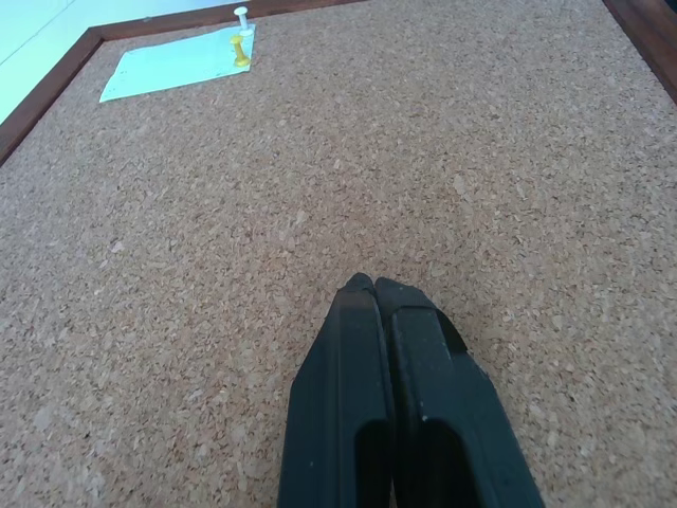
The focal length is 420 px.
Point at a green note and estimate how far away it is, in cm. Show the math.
Position in the image: (175, 68)
Edge pixels: (110, 79), (234, 50)
Size in the image = sqrt((234 - 110)^2 + (79 - 50)^2) = 127 px
True size ≈ 6.7 cm
Distance = focal length * true size / size in the image = 420 * 6.7 / 127 = 22.2 cm
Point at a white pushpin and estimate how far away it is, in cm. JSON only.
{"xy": [241, 16], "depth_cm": 21.6}
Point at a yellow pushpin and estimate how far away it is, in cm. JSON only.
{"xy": [241, 61], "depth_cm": 19.8}
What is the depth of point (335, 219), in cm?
12.6
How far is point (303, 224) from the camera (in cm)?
12.7
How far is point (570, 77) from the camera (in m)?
0.15
